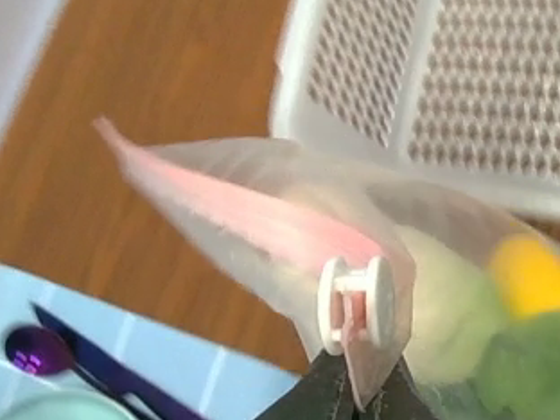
Relative to the camera, pixel x=51, y=11 is deeper than pixel x=178, y=300 by 5.4 inches.
Of pixel x=525, y=33 and pixel x=271, y=69, the one nearer the lens is pixel x=525, y=33.
Along the camera's viewing axis, pixel x=252, y=332 is 19.2 inches out.
Measured from the camera, pixel x=151, y=105 is 22.9 inches away.
The estimated depth of pixel x=275, y=76 from the camera is 21.1 inches.
